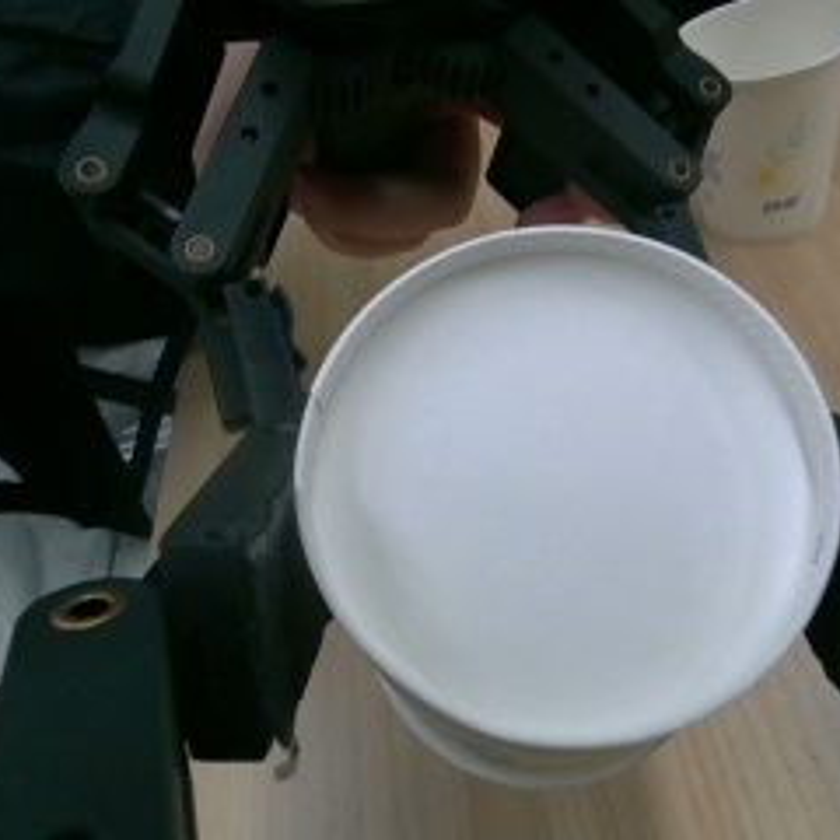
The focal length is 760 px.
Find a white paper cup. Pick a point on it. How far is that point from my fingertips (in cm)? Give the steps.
Where the fingertips would meet: at (552, 464), depth: about 11.2 cm
White paper cup: at (572, 474), depth: about 8.1 cm
Forward = object depth - fingertip depth = 8.1 - 11.2 = -3.1 cm
Right of the fingertips: about 0.0 cm
Down from the fingertips: about -0.1 cm
Straight-line distance = sqrt(forward^2 + right^2 + down^2) = sqrt((-3.1)^2 + 0.0^2 + (-0.1)^2) = 3.1 cm
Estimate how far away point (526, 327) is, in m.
0.085
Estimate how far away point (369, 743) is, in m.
0.228
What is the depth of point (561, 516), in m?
0.080
